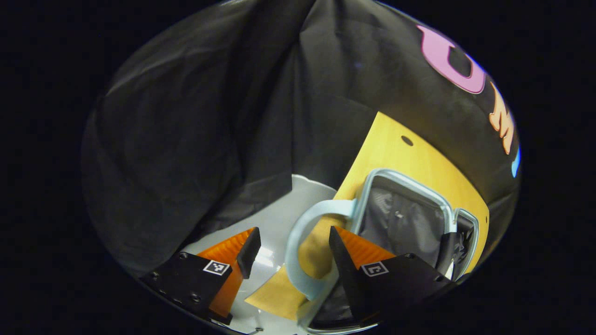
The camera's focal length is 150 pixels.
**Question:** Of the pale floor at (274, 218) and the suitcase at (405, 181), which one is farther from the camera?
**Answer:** the pale floor

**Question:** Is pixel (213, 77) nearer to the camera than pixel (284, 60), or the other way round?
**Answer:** pixel (213, 77)

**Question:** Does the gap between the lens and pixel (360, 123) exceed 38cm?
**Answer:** yes

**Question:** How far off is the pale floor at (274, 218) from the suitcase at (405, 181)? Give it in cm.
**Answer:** around 71.1cm

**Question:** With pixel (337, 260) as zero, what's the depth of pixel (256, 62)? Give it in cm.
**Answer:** around 22.2cm

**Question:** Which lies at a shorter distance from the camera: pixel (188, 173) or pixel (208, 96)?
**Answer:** pixel (208, 96)

